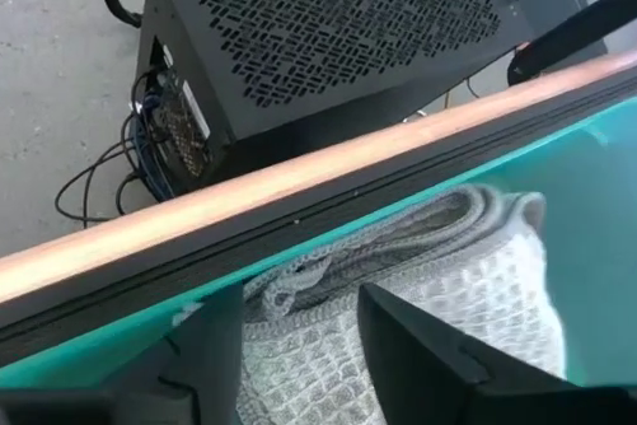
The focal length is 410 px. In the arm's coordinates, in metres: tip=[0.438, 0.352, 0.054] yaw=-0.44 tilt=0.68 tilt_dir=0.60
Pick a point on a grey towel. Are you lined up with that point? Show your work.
Grey towel: pixel (299, 381)
Spot straight below the gripper: (255, 310)
Offset right in the picture ≈ 0.018 m
Offset up in the picture ≈ -0.025 m
Picture right, in the arm's axes = (cos(yaw), sin(yaw)) = (cos(-0.44), sin(-0.44)) = (0.905, -0.426)
Picture up, in the arm's axes = (-sin(yaw), cos(yaw)) = (0.426, 0.905)
Move = offset right × picture right + offset up × picture up = 0.018 × (0.905, -0.426) + (-0.025) × (0.426, 0.905) = (0.006, -0.030) m
Target = tip + move = (0.438, 0.352) + (0.006, -0.030) = (0.444, 0.322) m
Length of the move = √(0.006² + (-0.030)²) = 0.031 m
Lined up (within 0.02 m)? 0.031 ≥ 0.02, so no
